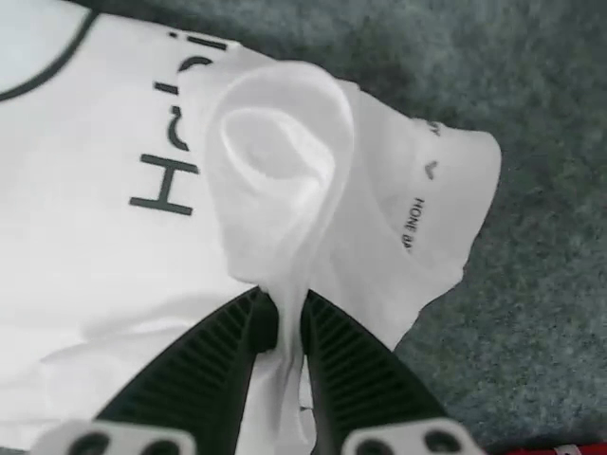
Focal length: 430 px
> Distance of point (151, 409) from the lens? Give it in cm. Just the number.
8.0
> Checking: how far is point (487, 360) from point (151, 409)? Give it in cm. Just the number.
15.2
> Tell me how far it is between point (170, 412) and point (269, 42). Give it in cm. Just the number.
11.6
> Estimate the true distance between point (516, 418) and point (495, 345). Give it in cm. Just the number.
4.1
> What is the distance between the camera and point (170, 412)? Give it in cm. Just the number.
8.0
